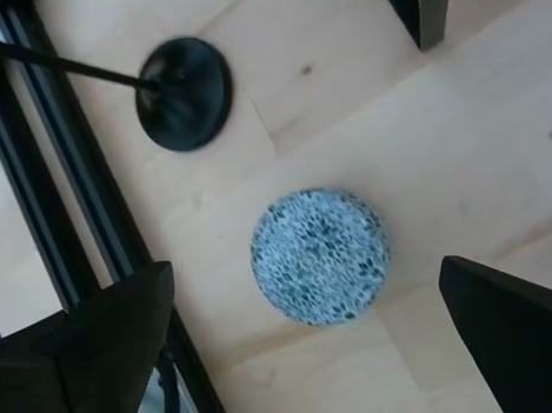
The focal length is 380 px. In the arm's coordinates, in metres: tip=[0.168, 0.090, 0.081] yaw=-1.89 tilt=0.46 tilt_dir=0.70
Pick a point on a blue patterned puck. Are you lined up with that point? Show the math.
Blue patterned puck: pixel (319, 257)
Going straight down, the gripper lands at: (351, 230)
Gap right in the picture ≈ -0.015 m
Gap up in the picture ≈ -0.013 m
Picture right, in the arm's axes = (cos(yaw), sin(yaw)) = (cos(-1.89), sin(-1.89)) = (-0.314, -0.949)
Picture up, in the arm's axes = (-sin(yaw), cos(yaw)) = (0.949, -0.314)
Move = gap right × picture right + gap up × picture up = -0.015 × (-0.314, -0.949) + (-0.013) × (0.949, -0.314) = (-0.008, 0.018) m
Goal = tip + move = (0.168, 0.090) + (-0.008, 0.018) = (0.160, 0.108) m
Distance to move = √((-0.008)² + 0.018²) = 0.01970 m
Lined up (within 0.02 m)? 0.01970 < 0.02, so yes
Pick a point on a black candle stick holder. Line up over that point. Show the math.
Black candle stick holder: pixel (184, 93)
Going straight down, the gripper lands at: (351, 230)
Gap right in the picture ≈ -0.112 m
Gap up in the picture ≈ 0.074 m
Picture right, in the arm's axes = (cos(yaw), sin(yaw)) = (cos(-1.89), sin(-1.89)) = (-0.314, -0.949)
Picture up, in the arm's axes = (-sin(yaw), cos(yaw)) = (0.949, -0.314)
Move = gap right × picture right + gap up × picture up = -0.112 × (-0.314, -0.949) + 0.074 × (0.949, -0.314) = (0.105, 0.083) m
Goal = tip + move = (0.168, 0.090) + (0.105, 0.083) = (0.273, 0.173) m
Distance to move = √(0.105² + 0.083²) = 0.134 m
Lined up before the move (within 0.02 m)? 0.134 ≥ 0.02, so no
